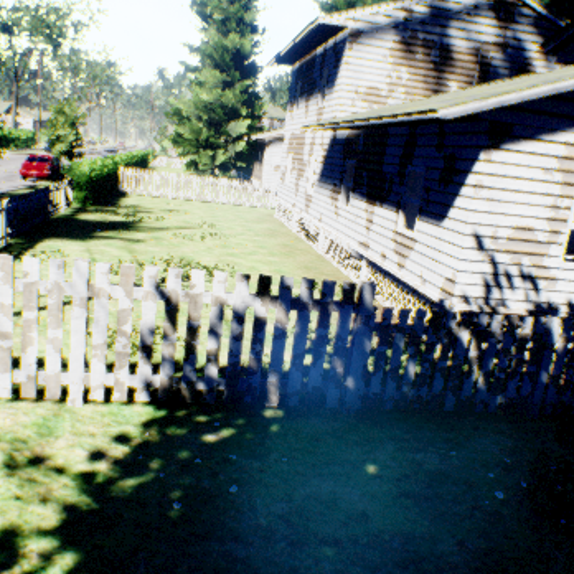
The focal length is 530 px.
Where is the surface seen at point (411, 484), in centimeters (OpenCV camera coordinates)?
(144, 227, 622)

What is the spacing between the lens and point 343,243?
1725 centimetres

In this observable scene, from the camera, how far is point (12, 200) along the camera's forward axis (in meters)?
15.6

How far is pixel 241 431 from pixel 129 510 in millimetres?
1961

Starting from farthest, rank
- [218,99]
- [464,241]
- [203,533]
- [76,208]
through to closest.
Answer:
[218,99], [76,208], [464,241], [203,533]

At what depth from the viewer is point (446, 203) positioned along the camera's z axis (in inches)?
420

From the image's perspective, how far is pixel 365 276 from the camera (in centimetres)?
1513

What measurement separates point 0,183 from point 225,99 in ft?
69.3

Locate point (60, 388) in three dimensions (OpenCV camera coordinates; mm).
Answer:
(-2927, 1298, 6810)

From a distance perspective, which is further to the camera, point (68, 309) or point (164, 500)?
point (68, 309)

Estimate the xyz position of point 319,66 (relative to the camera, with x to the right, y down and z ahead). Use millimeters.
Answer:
(1352, -9254, 21820)

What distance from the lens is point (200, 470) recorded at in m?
5.93

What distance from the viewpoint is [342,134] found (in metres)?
18.0

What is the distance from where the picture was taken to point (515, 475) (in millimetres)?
6681

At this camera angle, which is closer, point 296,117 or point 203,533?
point 203,533

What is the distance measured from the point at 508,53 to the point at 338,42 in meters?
6.28

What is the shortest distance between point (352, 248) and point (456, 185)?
5.71m

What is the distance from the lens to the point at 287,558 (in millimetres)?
4846

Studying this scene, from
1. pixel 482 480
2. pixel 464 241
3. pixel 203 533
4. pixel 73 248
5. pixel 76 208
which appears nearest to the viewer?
pixel 203 533

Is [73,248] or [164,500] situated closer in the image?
[164,500]

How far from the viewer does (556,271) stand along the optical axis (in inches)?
413

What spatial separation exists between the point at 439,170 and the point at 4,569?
9885 mm

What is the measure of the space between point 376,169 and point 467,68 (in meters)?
7.78
